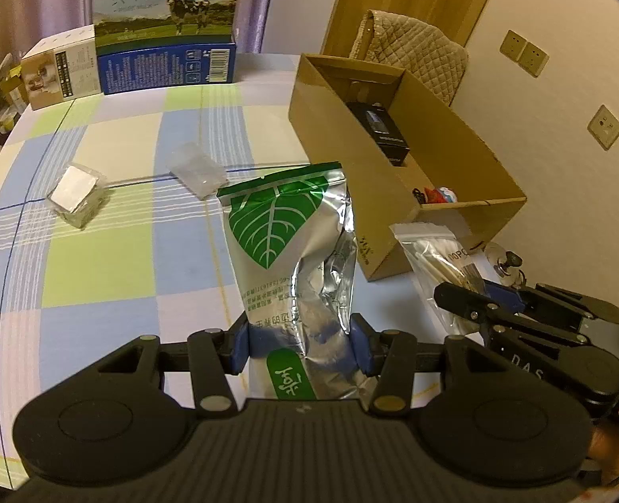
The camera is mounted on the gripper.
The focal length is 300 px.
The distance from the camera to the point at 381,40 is 25.1 inches.
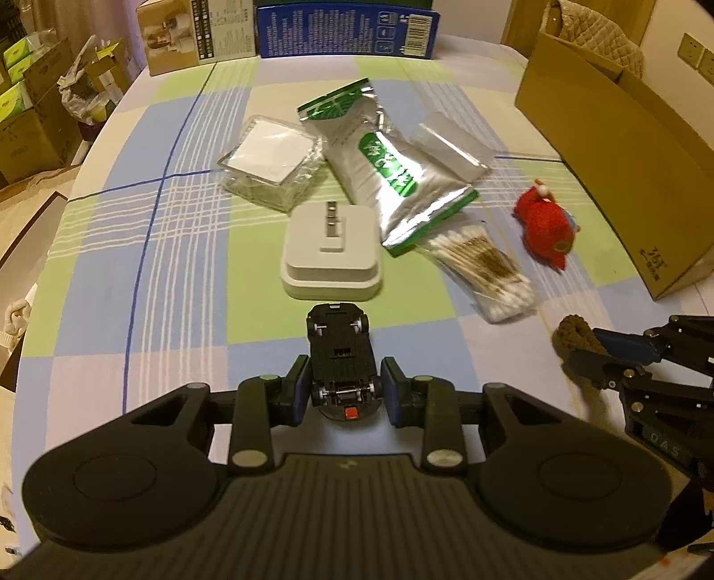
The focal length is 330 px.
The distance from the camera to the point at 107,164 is 11.0 inches.
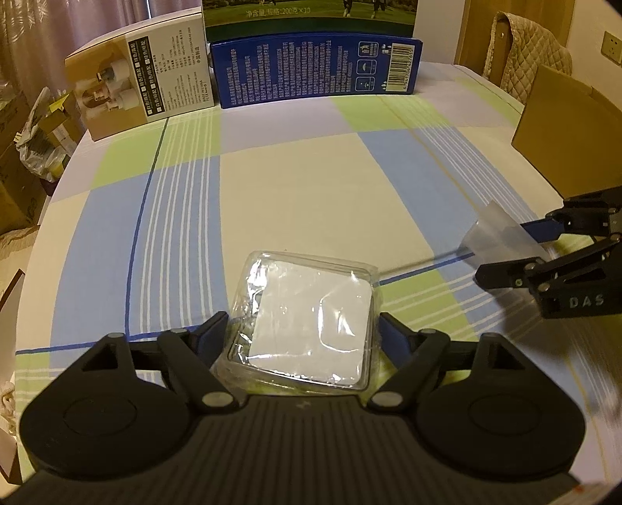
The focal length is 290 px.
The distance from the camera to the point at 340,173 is 9.8 inches.
